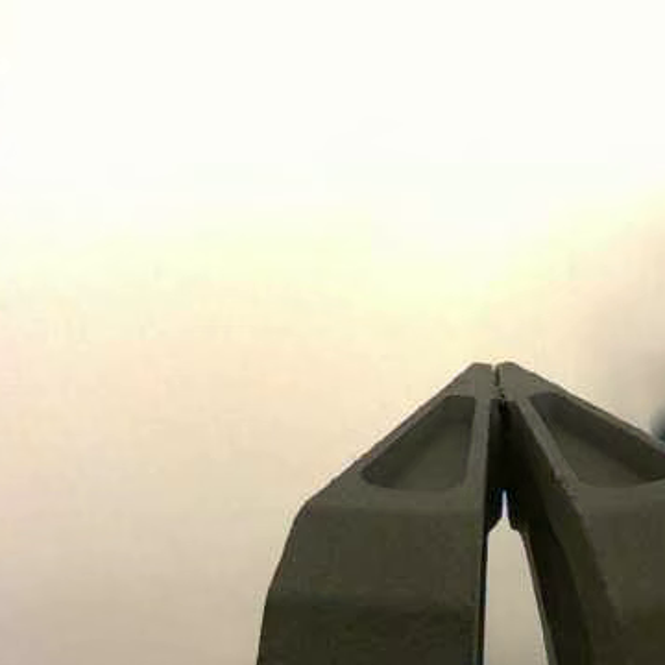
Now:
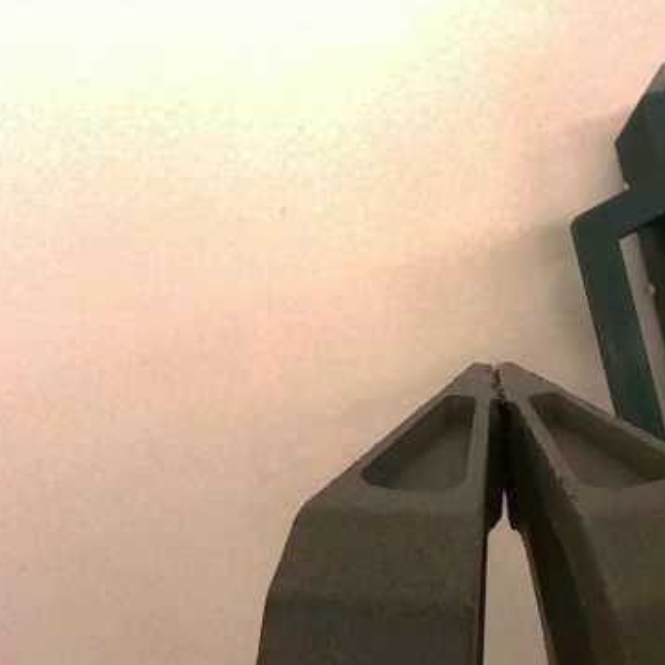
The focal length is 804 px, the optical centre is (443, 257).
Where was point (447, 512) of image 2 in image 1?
on the gripper
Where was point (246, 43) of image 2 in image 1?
[374, 239]
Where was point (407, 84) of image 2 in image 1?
[508, 298]
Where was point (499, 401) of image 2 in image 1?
on the gripper
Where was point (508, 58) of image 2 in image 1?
[600, 292]
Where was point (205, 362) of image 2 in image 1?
[275, 515]
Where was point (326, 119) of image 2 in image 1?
[431, 314]
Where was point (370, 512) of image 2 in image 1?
on the gripper
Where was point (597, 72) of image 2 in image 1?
out of view
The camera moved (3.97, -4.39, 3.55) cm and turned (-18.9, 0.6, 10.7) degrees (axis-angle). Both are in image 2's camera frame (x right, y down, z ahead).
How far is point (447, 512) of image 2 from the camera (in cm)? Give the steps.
In image 1: it moves with the camera, so can't triangulate
Depth by eye ~ 8.5 cm
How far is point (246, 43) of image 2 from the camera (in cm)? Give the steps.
In image 1: (374, 239)
Lens distortion: small
Corrected for the turn = (374, 239) rotated by (18.9, -0.6, -10.7) degrees = (333, -22)
Parallax in x = 333 - 246 = 87 px
Pixels from centre = 333 - 443 = -110 px
Depth = (focal length * move right - pixels from centre * move ahead) / parallax = (804 * 3.97 - (-110) * 3.55) / 87 = (3191.88 - (-390.5)) / 87 = 3582.38 / 87 = 41.2 cm
